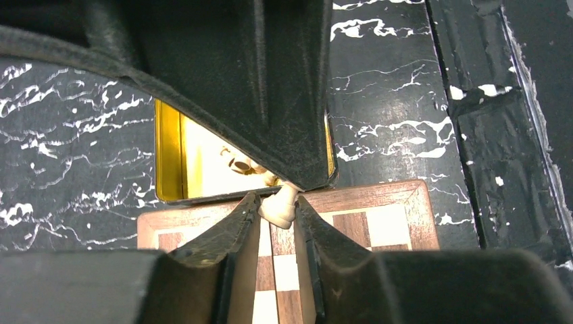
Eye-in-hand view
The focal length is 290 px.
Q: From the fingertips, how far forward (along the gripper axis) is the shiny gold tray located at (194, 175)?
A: 4.5 in forward.
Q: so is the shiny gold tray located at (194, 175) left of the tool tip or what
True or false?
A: True
